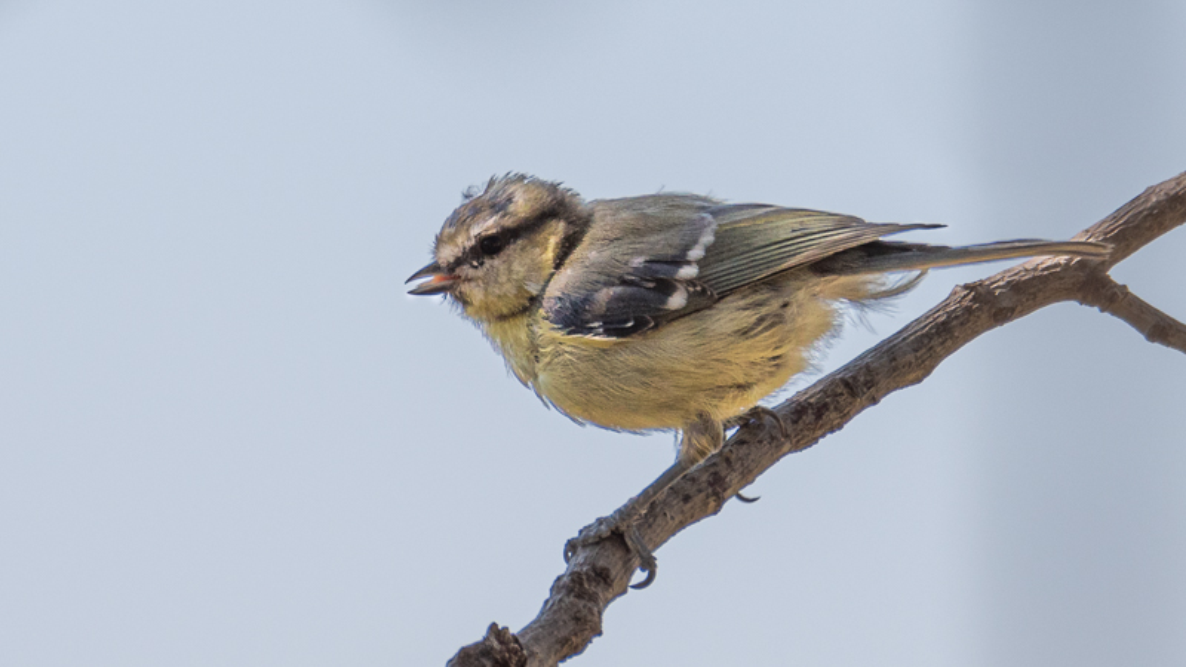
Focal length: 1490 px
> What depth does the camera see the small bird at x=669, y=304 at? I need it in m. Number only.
0.237
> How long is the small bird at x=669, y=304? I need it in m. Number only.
0.112
